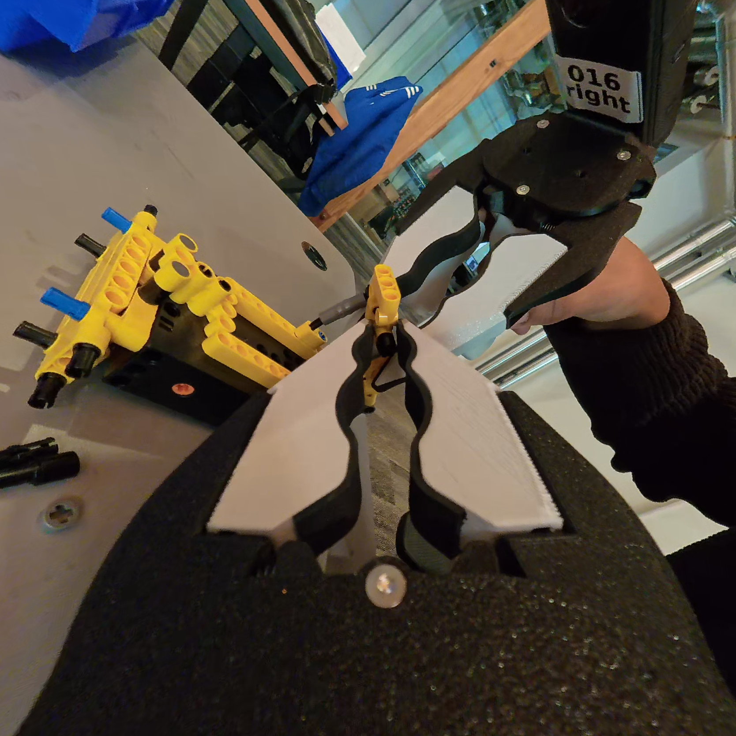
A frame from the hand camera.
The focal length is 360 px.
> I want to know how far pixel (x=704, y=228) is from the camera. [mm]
2366
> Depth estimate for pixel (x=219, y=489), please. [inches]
2.8
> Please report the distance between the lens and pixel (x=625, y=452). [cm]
29.4
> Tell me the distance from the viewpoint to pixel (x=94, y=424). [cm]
11.9
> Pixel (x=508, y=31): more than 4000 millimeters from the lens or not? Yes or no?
No
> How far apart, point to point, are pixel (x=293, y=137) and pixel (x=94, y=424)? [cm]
182.8
